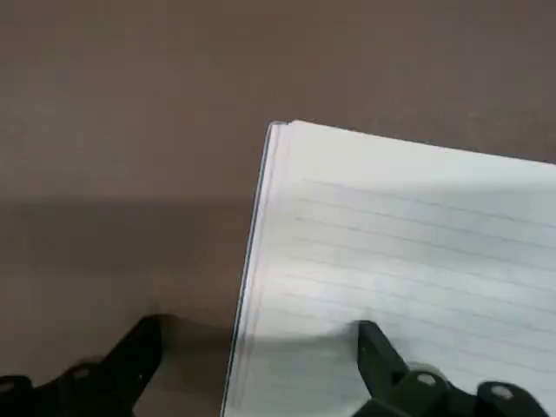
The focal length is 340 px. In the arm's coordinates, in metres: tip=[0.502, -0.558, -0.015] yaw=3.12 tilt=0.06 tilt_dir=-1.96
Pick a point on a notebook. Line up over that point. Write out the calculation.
Notebook: at (426, 241)
Where the gripper would land: (261, 322)
Offset right in the picture ~ 0.067 m
Offset up in the picture ~ 0.040 m
Picture right, in the arm's axes = (cos(yaw), sin(yaw)) = (cos(3.12), sin(3.12)) = (-1.000, 0.022)
Picture up, in the arm's axes = (-sin(yaw), cos(yaw)) = (-0.022, -1.000)
Move = offset right * picture right + offset up * picture up = 0.067 * (-1.000, 0.022) + 0.040 * (-0.022, -1.000) = (-0.068, -0.039) m
Target = tip + move = (0.502, -0.558) + (-0.068, -0.039) = (0.434, -0.597) m
Length of the move = sqrt((-0.068)**2 + (-0.039)**2) = 0.078 m
Lined up to begin with (within 0.02 m)? 0.078 >= 0.02, so no
